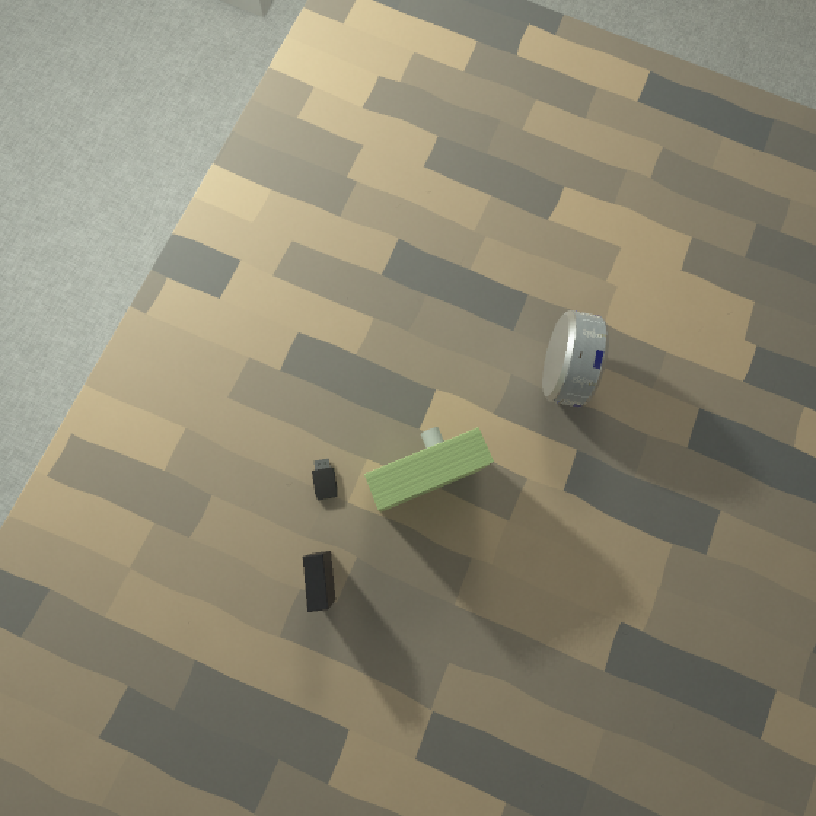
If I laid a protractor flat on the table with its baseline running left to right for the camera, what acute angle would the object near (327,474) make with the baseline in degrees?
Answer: 79 deg
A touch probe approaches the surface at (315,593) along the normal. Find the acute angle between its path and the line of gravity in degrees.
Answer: 0 deg
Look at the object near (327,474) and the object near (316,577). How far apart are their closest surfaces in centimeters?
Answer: 5 centimeters
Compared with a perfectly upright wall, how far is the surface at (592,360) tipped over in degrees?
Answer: 72 deg
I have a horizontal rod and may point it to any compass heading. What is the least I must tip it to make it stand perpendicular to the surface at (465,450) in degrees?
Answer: 90 deg
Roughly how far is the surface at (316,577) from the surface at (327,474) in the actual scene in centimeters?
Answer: 10 centimeters
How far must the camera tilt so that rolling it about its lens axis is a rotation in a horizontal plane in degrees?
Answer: 12 deg
